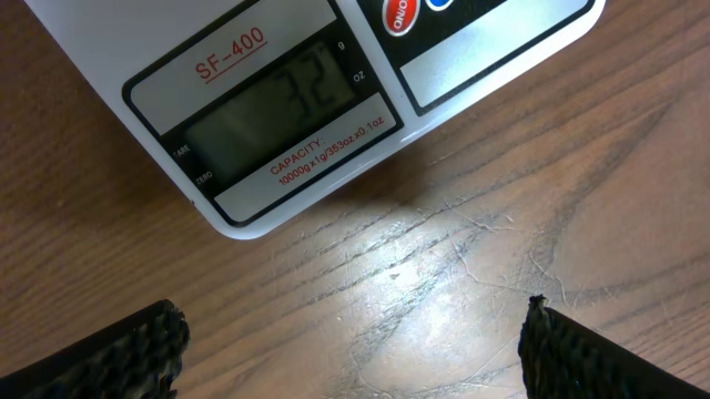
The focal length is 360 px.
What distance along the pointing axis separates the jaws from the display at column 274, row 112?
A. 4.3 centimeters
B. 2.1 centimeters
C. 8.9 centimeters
A. 4.3 centimeters
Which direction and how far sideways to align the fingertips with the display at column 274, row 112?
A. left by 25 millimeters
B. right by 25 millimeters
A. left by 25 millimeters
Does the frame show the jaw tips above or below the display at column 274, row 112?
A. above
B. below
B. below
